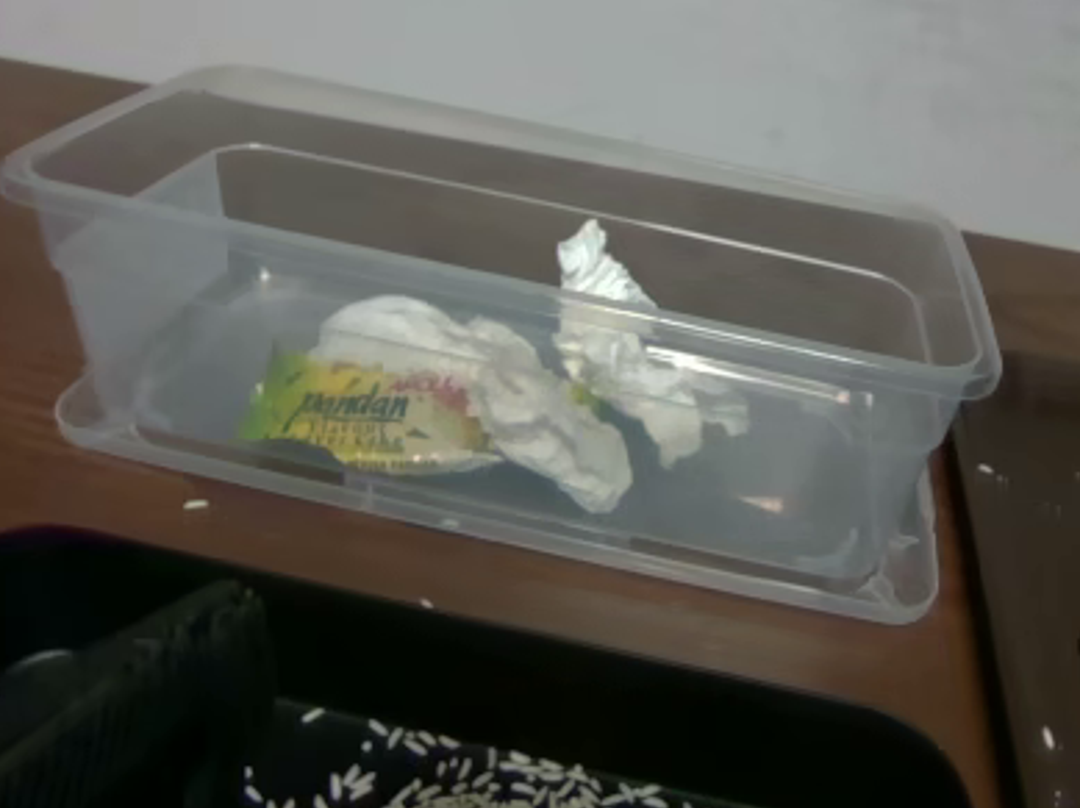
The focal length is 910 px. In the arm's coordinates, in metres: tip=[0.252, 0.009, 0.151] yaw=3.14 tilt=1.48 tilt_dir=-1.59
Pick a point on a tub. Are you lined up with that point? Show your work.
Tub: at (964, 331)
Going straight down, the gripper lands: below the image
Error right in the image ≈ 0.108 m
Error up in the image ≈ 0.188 m
Image right, in the arm's axes = (cos(yaw), sin(yaw)) = (cos(3.14), sin(3.14)) = (-1.000, 0.002)
Image up, in the arm's axes = (-sin(yaw), cos(yaw)) = (-0.002, -1.000)
Move = error right × image right + error up × image up = 0.108 × (-1.000, 0.002) + 0.188 × (-0.002, -1.000) = (-0.108, -0.188) m
Goal = tip + move = (0.252, 0.009) + (-0.108, -0.188) = (0.144, -0.179) m
Distance to move = √((-0.108)² + (-0.188)²) = 0.217 m
Lined up (within 0.02 m)? 0.217 ≥ 0.02, so no
